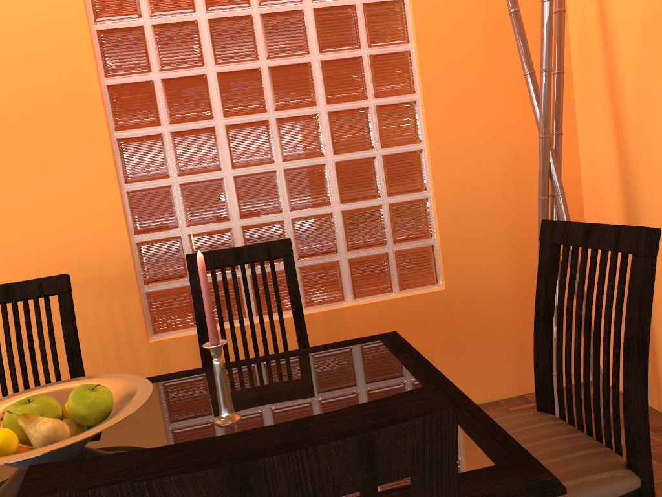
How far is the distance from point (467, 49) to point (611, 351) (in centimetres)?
125

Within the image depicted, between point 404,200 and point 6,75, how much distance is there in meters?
1.38

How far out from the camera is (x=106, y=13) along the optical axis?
1.87 metres

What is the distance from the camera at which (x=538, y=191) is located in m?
1.87

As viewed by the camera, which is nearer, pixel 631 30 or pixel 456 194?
pixel 631 30

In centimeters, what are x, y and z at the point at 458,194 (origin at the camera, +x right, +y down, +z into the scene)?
(47, -20, 211)

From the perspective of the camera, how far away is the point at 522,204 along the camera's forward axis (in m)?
2.15

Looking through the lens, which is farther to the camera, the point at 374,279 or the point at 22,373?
the point at 374,279

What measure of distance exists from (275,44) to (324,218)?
0.62 m

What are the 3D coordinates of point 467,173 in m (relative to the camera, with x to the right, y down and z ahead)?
(0.50, -0.28, 2.11)

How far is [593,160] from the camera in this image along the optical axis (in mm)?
2093

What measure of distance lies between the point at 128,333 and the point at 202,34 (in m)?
1.04

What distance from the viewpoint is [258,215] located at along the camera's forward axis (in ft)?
6.60

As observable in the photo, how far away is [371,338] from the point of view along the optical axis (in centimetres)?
130

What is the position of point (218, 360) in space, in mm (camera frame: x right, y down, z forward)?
(-183, 182, 937)

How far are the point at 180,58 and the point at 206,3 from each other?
7.9 inches

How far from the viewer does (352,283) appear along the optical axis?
6.87 ft

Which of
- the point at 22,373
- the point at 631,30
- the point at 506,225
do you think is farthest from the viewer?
the point at 506,225

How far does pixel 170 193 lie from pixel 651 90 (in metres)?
1.57

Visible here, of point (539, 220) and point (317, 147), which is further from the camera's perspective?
point (317, 147)

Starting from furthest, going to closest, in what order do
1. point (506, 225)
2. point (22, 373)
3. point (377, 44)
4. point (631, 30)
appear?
point (506, 225) → point (377, 44) → point (631, 30) → point (22, 373)

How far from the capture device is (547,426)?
3.63ft

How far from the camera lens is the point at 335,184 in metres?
2.06
